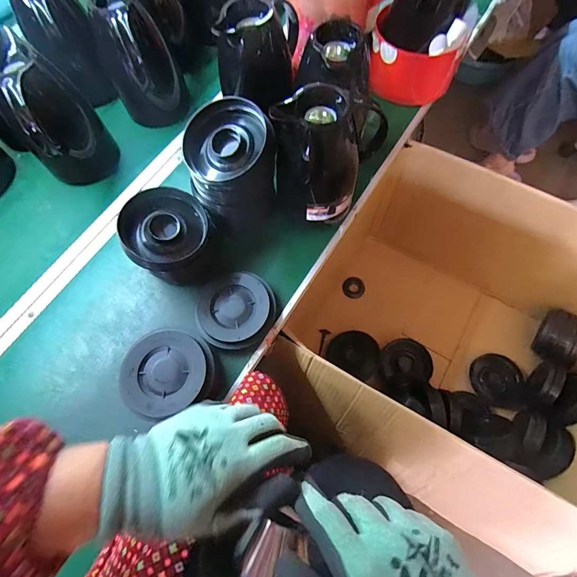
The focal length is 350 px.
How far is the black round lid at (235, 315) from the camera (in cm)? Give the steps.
Opposite edges: (194, 310), (276, 310)
Real size ≈ 12.3 cm
Size in pixels = 276 - 194 = 82 px
Depth = focal length × real size / size in pixels = 350 × 12.3 / 82 = 52.5 cm
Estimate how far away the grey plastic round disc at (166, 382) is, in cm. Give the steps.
Opposite edges: (118, 374), (214, 374)
Real size ≈ 12.6 cm
Size in pixels = 214 - 118 = 96 px
Depth = focal length × real size / size in pixels = 350 × 12.6 / 96 = 45.9 cm
